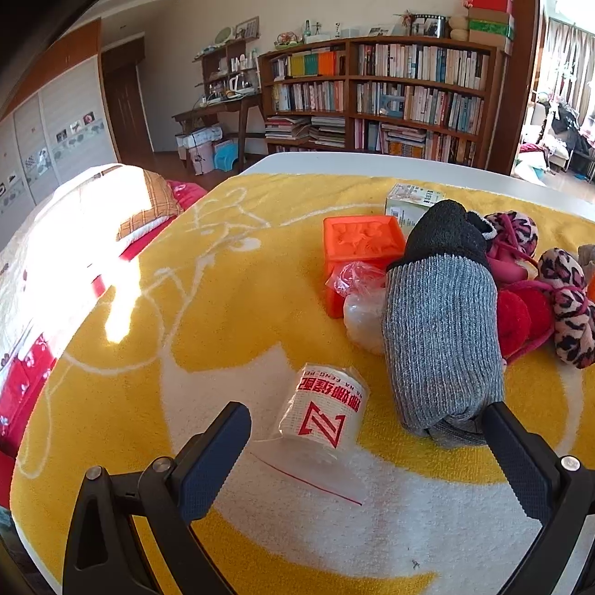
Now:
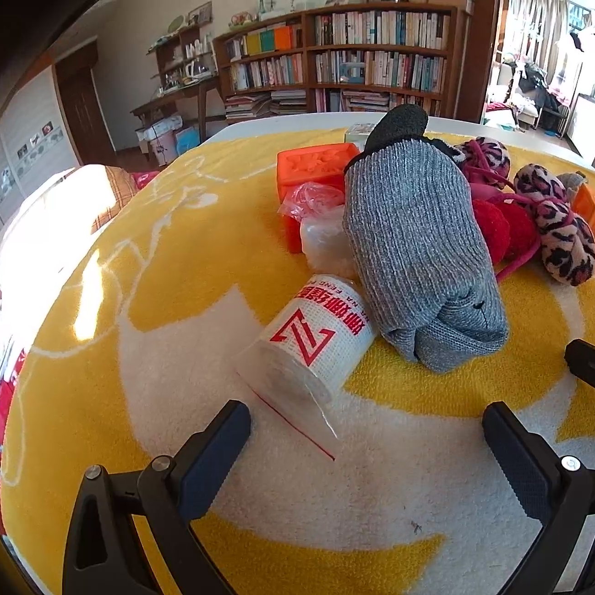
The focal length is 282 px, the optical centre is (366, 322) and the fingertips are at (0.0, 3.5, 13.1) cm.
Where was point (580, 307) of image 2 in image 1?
[582, 387]
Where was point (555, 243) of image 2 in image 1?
[567, 331]
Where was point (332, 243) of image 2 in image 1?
[371, 324]
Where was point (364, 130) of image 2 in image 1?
[404, 196]
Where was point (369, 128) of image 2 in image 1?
[409, 195]
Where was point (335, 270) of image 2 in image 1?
[371, 346]
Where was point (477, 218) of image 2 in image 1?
[499, 313]
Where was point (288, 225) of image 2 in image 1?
[332, 296]
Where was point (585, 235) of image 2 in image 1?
out of view
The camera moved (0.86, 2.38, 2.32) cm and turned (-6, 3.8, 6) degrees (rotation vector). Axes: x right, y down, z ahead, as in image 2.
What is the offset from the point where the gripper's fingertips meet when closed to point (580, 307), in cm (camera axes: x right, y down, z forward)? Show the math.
Match in image 1: (582, 387)
Lens distortion: too large to triangulate
Depth by eye ≈ 15.0 cm
Right of the camera ≈ 14.4 cm
Down from the camera ≈ -1.0 cm
From the fingertips = (right, down, depth) − fingertips = (14.4, -1.0, 15.0) − (0.0, 3.5, 13.1) = (14.4, -4.5, 1.9) cm
Would the fingertips close on that exact spot? no
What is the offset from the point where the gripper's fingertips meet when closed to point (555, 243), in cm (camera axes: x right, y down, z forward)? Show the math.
Match in image 1: (567, 331)
Lens distortion: too large to triangulate
Depth by eye ≈ 13.9 cm
Right of the camera ≈ 11.5 cm
Down from the camera ≈ -4.8 cm
From the fingertips = (right, down, depth) − fingertips = (11.5, -4.8, 13.9) − (0.0, 3.5, 13.1) = (11.5, -8.3, 0.8) cm
Would the fingertips close on that exact spot? no
